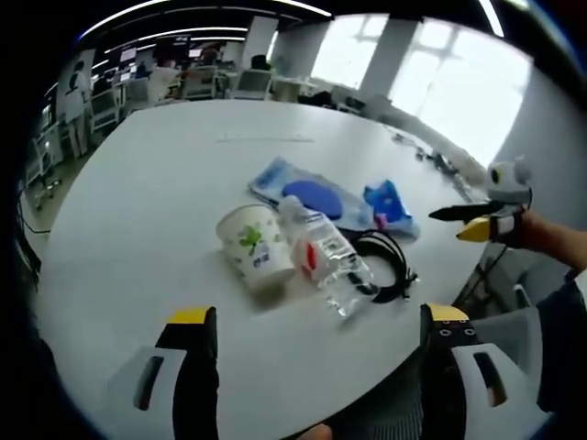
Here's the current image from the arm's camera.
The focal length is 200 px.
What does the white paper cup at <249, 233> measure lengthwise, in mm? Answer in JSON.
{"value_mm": 90}

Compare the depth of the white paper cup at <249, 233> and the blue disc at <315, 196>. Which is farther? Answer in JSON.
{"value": "blue disc"}

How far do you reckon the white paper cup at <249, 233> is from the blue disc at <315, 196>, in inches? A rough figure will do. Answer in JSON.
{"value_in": 7}

